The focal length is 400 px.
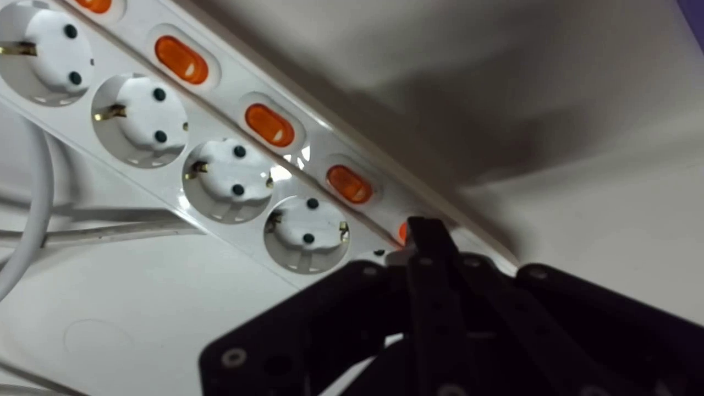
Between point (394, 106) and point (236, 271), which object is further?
point (236, 271)

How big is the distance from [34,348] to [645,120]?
1.232ft

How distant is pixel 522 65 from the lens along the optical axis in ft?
0.634

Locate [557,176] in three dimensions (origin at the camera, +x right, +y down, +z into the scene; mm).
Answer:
(107, -12, 213)

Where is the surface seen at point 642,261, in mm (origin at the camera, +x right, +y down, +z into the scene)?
(165, 35, 231)

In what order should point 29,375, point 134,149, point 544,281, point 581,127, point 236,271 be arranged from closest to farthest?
1. point 544,281
2. point 134,149
3. point 581,127
4. point 236,271
5. point 29,375

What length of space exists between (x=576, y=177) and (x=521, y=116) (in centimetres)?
4.7

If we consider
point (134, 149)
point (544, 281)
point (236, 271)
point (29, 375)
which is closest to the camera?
point (544, 281)

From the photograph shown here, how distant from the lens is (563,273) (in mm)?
122

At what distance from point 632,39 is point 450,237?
136mm

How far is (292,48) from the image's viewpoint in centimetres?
19.0

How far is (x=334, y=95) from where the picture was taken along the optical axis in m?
0.198

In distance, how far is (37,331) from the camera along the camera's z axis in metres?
0.250

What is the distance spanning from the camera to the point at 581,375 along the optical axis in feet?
0.240

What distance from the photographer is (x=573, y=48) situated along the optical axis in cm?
19.1

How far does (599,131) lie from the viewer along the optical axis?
205mm

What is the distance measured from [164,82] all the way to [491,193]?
0.164 meters

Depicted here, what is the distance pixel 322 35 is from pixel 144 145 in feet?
0.315

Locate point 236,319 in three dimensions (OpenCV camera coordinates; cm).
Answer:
(-7.2, 7.3, 24.6)

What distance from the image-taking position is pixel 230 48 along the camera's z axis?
159 mm

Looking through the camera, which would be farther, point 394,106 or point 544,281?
point 394,106
